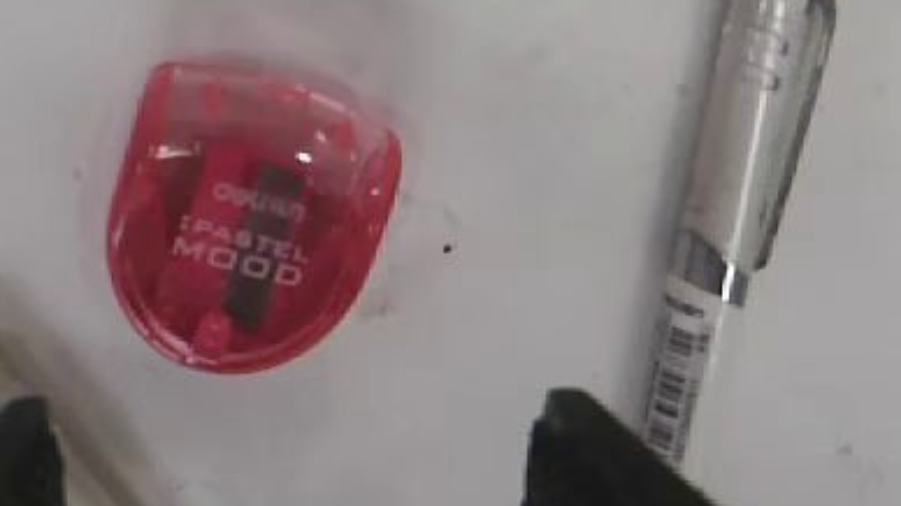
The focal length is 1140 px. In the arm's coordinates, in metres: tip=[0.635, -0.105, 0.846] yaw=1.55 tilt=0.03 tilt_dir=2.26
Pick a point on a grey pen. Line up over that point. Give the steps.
Grey pen: pixel (783, 10)
Spot straight below the gripper: (278, 276)
Gap right in the image ≈ 0.069 m
Gap up in the image ≈ 0.032 m
Image right, in the arm's axes = (cos(yaw), sin(yaw)) = (cos(1.55), sin(1.55)) = (0.021, 1.000)
Image up, in the arm's axes = (-sin(yaw), cos(yaw)) = (-1.000, 0.021)
Move = gap right × image right + gap up × image up = 0.069 × (0.021, 1.000) + 0.032 × (-1.000, 0.021) = (-0.031, 0.070) m
New position = tip + move = (0.635, -0.105) + (-0.031, 0.070) = (0.604, -0.035) m
Distance to move = √((-0.031)² + 0.070²) = 0.077 m
Lined up before the move (within 0.02 m)? 0.077 ≥ 0.02, so no
